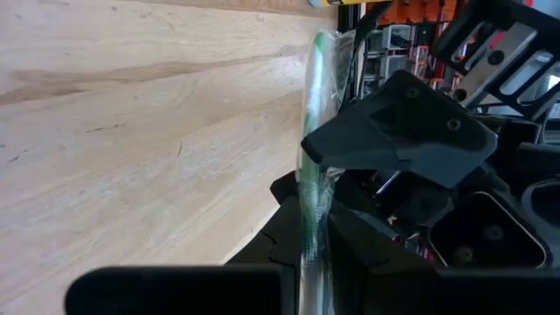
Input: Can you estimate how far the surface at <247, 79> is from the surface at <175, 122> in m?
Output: 0.101
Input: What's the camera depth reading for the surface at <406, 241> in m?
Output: 0.159
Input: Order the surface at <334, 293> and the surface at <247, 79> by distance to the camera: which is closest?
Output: surface at <334, 293>
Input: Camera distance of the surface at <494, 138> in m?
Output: 0.118
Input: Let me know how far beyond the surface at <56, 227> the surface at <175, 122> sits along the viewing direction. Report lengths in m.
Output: 0.062
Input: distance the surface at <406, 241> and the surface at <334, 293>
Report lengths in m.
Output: 0.096
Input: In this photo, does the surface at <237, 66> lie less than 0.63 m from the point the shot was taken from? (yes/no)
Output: Yes
